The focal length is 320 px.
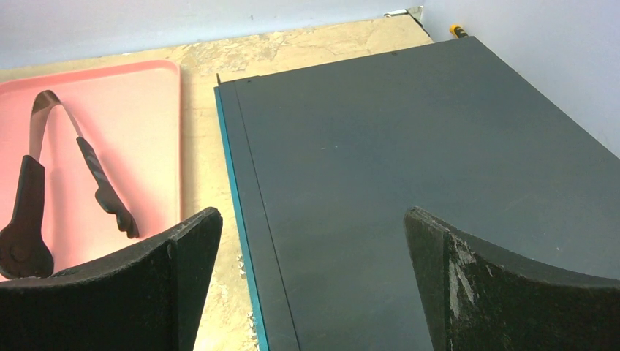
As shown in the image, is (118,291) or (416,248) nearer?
(118,291)

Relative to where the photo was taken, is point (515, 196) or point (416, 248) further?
point (515, 196)

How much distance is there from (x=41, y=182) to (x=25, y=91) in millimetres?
188

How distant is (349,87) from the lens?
0.299m

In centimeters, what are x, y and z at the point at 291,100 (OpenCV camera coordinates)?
(-2.2, -7.3, 28.9)

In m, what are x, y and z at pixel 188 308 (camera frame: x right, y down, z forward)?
(-0.041, 0.042, 0.103)

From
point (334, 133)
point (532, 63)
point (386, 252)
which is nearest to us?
point (386, 252)

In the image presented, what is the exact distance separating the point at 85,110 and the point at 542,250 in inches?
17.54

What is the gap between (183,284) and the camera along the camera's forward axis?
99 mm

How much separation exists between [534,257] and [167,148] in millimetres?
318

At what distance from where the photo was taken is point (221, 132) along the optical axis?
0.874 feet

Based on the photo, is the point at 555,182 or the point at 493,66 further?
the point at 493,66

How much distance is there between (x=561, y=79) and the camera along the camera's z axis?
30.3cm

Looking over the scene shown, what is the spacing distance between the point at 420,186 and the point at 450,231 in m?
0.137

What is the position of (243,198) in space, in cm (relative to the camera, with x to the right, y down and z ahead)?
(-5.1, 1.2, 22.4)

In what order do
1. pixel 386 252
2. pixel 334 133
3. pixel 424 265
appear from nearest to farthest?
pixel 424 265, pixel 386 252, pixel 334 133

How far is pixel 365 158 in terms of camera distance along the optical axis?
246 mm

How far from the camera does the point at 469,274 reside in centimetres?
8.4

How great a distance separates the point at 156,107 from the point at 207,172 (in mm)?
123

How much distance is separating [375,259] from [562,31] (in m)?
0.288

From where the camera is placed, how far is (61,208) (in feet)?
0.891

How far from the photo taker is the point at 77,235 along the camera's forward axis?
0.838 feet

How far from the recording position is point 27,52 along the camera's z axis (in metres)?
0.427
